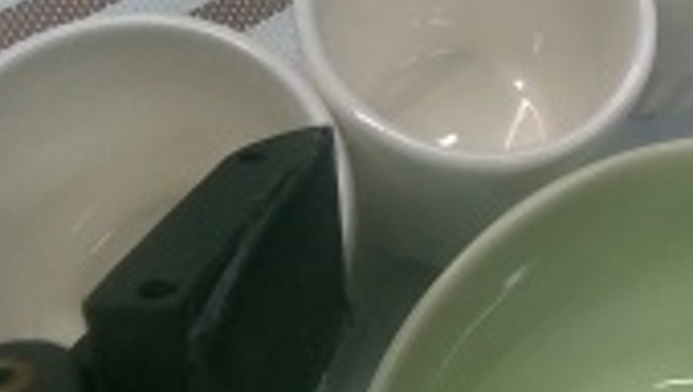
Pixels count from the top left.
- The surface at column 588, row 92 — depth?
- Estimated at 0.176m.
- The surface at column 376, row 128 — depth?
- Estimated at 0.142m.
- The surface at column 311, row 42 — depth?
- Estimated at 0.147m.
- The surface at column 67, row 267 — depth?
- Estimated at 0.187m.
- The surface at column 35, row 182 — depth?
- Estimated at 0.165m.
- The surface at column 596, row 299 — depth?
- Estimated at 0.148m.
